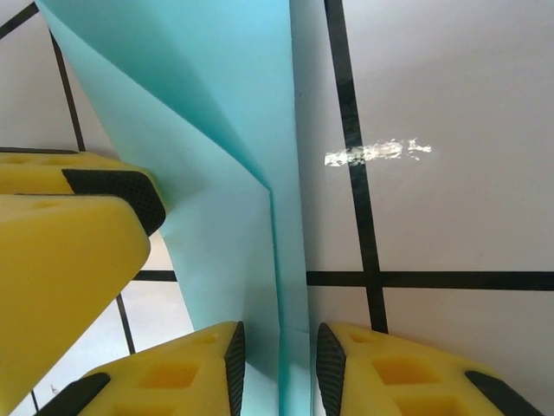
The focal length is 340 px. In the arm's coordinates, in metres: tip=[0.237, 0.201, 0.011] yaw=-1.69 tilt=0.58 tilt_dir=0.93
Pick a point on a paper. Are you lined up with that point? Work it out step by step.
Paper: pixel (187, 84)
Spot straight below the gripper: (284, 338)
Error right in the picture ≈ -0.025 m
Error up in the picture ≈ 0.068 m
Picture right, in the arm's axes = (cos(yaw), sin(yaw)) = (cos(-1.69), sin(-1.69)) = (-0.119, -0.993)
Picture up, in the arm's axes = (-sin(yaw), cos(yaw)) = (0.993, -0.119)
Move = error right · picture right + error up · picture up = -0.025 · (-0.119, -0.993) + 0.068 · (0.993, -0.119) = (0.070, 0.017) m
Goal = tip + move = (0.237, 0.201) + (0.070, 0.017) = (0.307, 0.218) m
Distance to move = √(0.070² + 0.017²) = 0.072 m
Lined up (within 0.02 m)? 0.072 ≥ 0.02, so no
